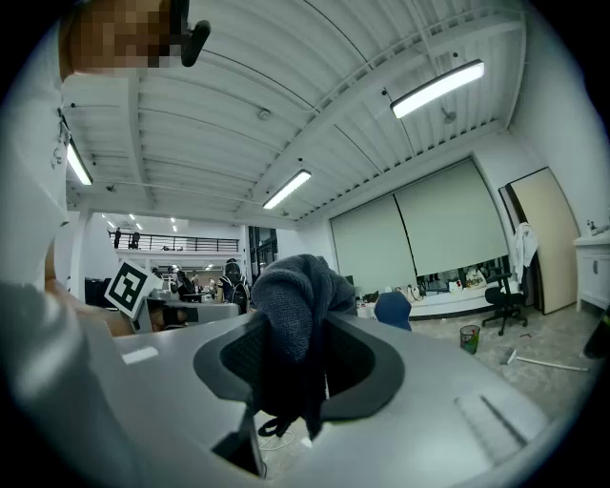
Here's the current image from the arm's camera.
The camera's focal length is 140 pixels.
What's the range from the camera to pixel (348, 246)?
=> 3.547 meters
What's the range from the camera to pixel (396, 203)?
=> 2.658 meters
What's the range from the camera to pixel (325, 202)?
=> 3.666 meters
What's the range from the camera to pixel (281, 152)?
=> 1.859 meters
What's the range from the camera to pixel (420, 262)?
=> 2.285 meters
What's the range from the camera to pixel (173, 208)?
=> 2.465 meters
